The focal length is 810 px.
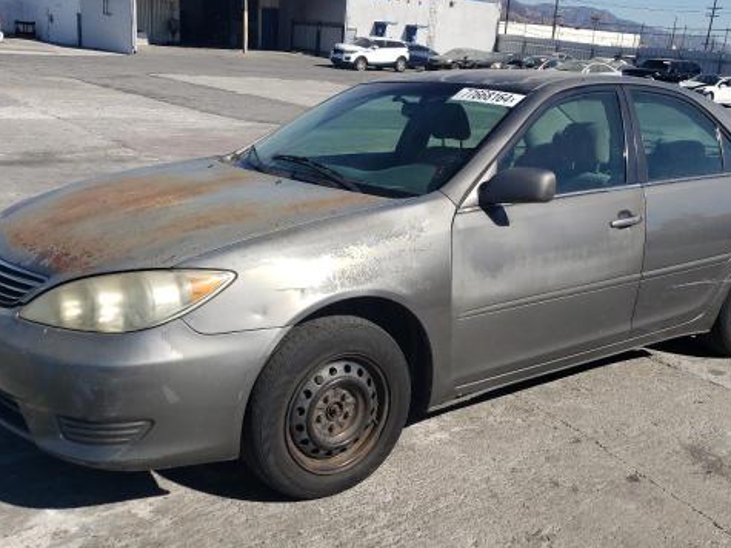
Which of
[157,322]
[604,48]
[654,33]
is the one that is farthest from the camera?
[654,33]

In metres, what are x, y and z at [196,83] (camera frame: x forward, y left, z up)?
(24.55, 5.03, 5.64)

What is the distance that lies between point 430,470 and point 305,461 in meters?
0.59

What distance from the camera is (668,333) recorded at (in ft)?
13.9

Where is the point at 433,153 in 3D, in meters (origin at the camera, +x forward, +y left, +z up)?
(3.54, -0.29, 0.52)

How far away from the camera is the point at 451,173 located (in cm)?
331

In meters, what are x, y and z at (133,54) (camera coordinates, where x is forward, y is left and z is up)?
(39.92, 11.18, 10.55)

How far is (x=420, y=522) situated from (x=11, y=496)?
148 cm

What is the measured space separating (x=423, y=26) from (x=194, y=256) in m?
57.7

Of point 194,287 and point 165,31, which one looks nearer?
point 194,287

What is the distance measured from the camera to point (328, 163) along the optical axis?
3.73 meters

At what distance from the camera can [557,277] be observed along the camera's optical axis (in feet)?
11.5

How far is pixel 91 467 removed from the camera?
2618 millimetres

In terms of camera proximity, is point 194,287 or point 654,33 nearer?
point 194,287

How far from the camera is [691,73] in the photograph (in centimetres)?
3995

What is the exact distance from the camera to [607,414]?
12.7 ft

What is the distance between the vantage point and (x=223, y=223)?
115 inches

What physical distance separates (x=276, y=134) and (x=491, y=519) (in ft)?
7.53

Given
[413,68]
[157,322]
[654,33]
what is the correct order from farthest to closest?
[654,33] > [413,68] > [157,322]

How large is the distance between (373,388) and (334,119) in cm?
168

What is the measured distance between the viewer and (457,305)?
3.18 meters

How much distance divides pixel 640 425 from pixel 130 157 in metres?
8.49

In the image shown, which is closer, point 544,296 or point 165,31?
point 544,296
